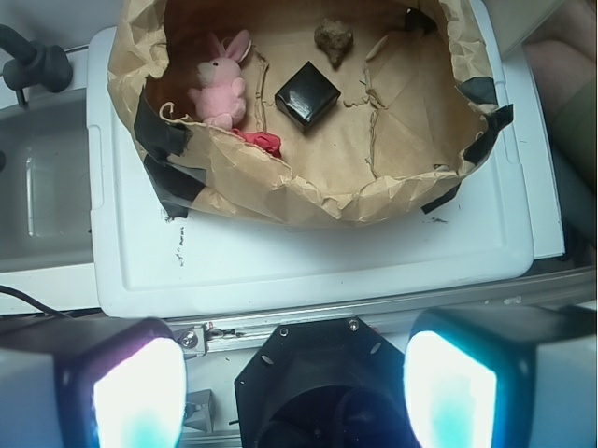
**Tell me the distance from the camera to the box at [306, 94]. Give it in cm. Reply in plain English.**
It's 27.1 cm away.

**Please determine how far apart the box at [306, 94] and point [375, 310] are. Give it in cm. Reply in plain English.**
About 20.3 cm apart.

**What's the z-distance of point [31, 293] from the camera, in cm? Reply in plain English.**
I'd estimate 29.2 cm.

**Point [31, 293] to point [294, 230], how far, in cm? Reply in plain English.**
roughly 27.3 cm

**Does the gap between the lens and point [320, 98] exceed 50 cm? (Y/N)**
N

